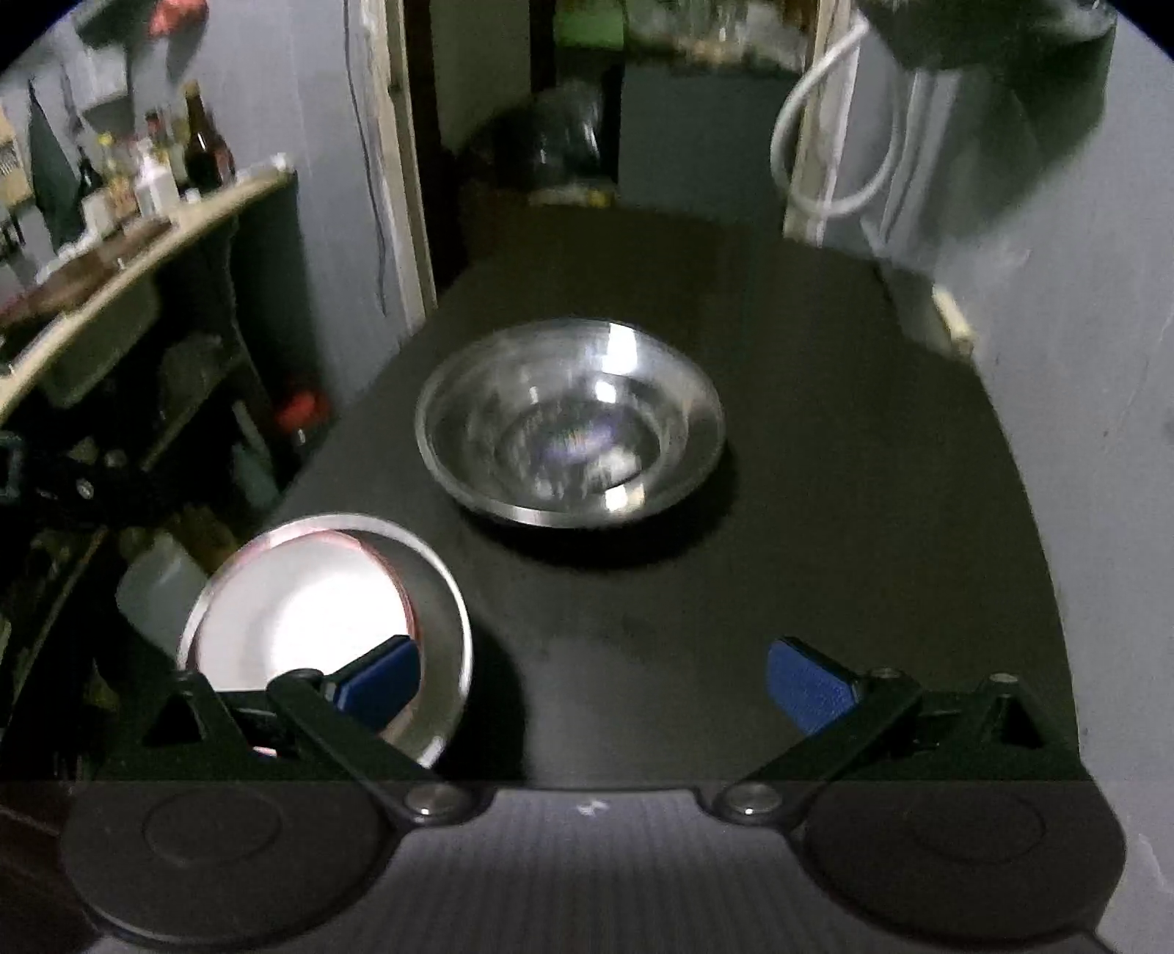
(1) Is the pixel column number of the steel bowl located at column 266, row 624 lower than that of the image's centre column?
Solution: Yes
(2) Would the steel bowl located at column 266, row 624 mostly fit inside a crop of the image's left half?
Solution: Yes
